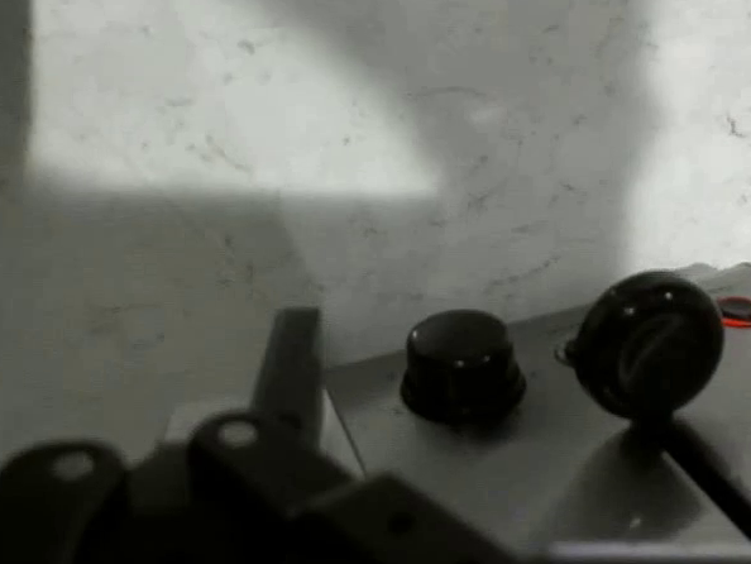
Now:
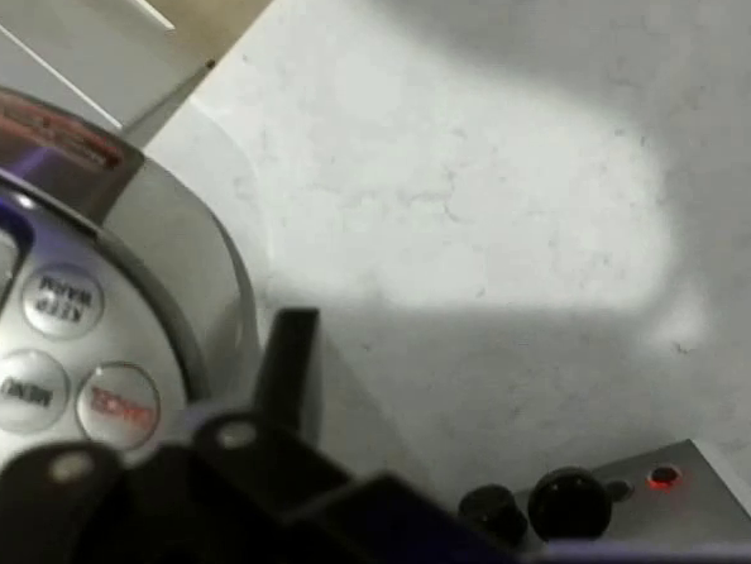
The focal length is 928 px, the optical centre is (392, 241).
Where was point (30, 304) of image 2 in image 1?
out of view
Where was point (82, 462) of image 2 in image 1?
on the gripper
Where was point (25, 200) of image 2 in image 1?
out of view
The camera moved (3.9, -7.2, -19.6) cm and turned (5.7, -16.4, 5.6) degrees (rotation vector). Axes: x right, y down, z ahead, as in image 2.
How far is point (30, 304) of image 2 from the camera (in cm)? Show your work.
Same point in image 1: out of view, so can't triangulate
Depth by eye: about 23.8 cm
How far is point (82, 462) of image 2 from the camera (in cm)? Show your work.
Same point in image 1: it moves with the camera, so can't triangulate
Depth by eye: about 10.7 cm
